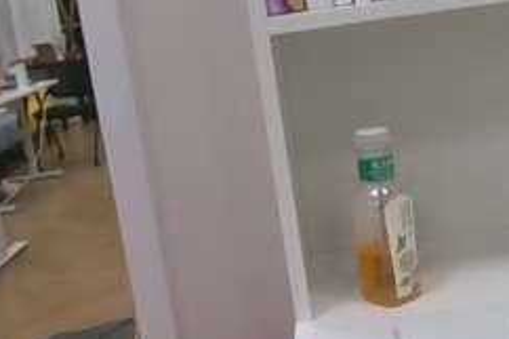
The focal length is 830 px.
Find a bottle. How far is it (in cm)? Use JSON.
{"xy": [383, 215], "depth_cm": 92.9}
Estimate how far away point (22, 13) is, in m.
5.81
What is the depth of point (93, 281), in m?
3.57
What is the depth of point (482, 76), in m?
1.13
